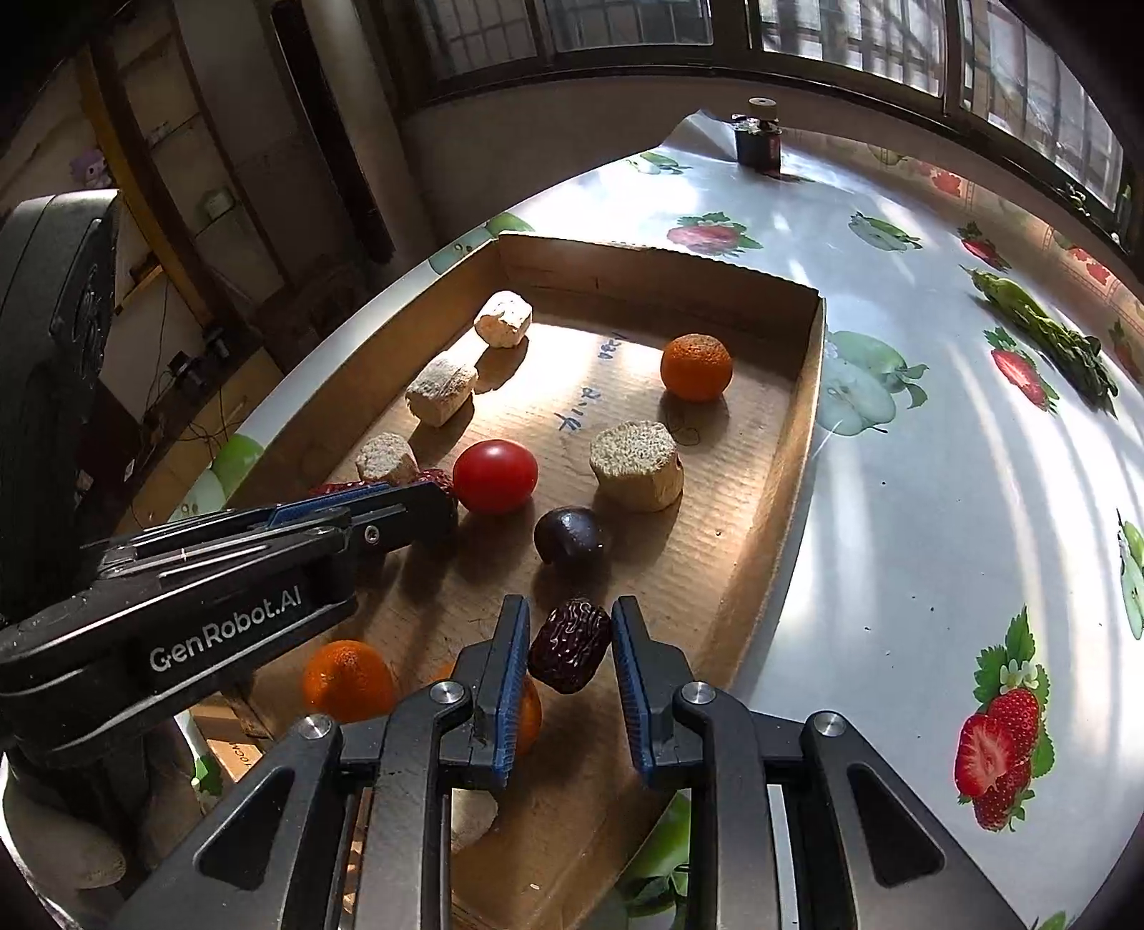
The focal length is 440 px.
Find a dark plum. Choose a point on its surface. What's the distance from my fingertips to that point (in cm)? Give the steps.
Where the fingertips would meet: pixel (569, 615), depth ≈ 12.9 cm
Dark plum: pixel (570, 537), depth ≈ 13.9 cm
Ahead = object depth − fingertip depth = 13.9 − 12.9 = 1.0 cm
Right of the fingertips ≈ 0.1 cm
Down from the fingertips ≈ -2.3 cm
Straight-line distance = √(ahead² + right² + down²) = √(1.0² + 0.1² + (-2.3)²) = 2.5 cm
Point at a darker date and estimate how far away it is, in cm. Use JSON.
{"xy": [570, 646], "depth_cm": 10.9}
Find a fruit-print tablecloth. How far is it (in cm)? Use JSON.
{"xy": [930, 501], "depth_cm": 14.3}
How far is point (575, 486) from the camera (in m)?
0.173
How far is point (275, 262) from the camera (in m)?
1.295
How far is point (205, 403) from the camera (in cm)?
109.8
